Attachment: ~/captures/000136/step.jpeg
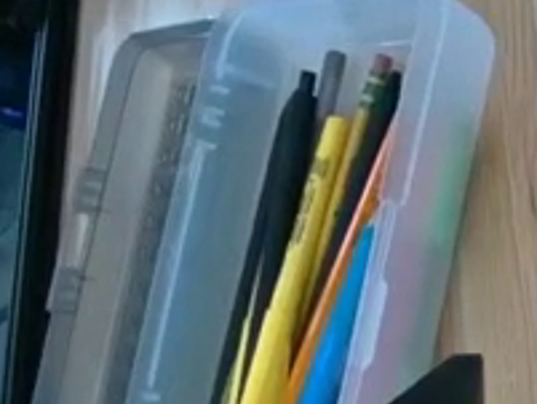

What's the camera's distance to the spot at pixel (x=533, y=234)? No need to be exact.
25 cm
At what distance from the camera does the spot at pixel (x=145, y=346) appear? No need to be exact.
36 cm
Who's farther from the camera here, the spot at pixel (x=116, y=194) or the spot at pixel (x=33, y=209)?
The spot at pixel (x=33, y=209)
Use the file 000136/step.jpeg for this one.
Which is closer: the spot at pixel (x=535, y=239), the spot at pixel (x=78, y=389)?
The spot at pixel (x=535, y=239)
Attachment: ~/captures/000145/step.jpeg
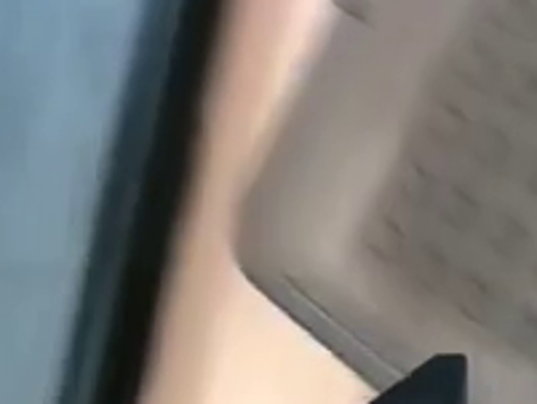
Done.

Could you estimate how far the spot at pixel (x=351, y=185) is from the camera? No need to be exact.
24 cm
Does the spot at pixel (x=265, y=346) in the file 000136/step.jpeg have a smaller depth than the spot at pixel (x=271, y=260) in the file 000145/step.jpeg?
No
